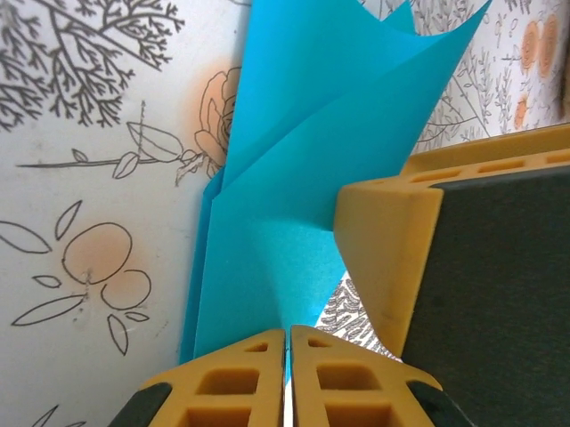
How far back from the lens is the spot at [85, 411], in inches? ~2.8 inches
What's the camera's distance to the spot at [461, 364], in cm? ~6.3 centimetres
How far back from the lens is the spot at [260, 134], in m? ~0.082 metres
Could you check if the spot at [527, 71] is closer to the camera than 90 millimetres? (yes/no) no
